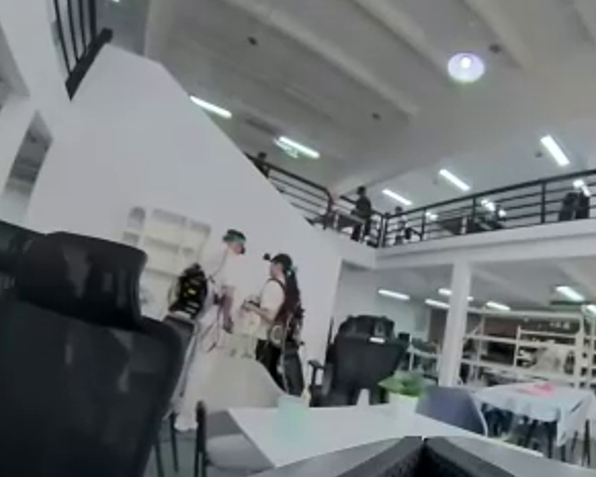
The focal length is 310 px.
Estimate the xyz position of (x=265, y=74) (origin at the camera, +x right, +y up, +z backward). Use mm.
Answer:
(-831, 3412, -6557)

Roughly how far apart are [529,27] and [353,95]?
3655 millimetres

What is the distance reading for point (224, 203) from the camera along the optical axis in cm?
386.8

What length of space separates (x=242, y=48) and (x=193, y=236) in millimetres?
4384

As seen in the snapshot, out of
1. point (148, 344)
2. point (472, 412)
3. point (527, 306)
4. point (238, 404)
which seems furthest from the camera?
point (527, 306)

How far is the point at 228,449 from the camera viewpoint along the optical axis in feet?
4.00

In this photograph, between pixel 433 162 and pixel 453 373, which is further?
pixel 433 162

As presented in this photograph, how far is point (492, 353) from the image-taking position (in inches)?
193.81

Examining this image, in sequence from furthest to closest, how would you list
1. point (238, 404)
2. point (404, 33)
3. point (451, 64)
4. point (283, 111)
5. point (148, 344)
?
point (283, 111)
point (404, 33)
point (451, 64)
point (238, 404)
point (148, 344)

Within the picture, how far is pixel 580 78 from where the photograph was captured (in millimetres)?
3306

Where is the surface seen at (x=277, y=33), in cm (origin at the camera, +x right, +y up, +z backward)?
(-58.4, 373.5, -553.6)

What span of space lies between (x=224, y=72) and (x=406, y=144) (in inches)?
166.26

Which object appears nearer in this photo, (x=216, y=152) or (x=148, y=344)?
(x=148, y=344)

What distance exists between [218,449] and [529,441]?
183.4 centimetres

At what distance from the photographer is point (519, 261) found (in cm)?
344.0

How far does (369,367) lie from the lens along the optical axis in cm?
187.3

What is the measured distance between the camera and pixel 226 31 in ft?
18.84

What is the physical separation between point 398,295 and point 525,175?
426.0cm

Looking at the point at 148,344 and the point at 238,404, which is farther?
the point at 238,404

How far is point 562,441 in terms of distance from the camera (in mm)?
1116

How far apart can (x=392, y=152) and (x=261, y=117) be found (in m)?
3.23

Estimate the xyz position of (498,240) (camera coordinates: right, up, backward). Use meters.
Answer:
(2.720, 0.044, -3.674)

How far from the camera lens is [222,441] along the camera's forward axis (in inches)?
50.31
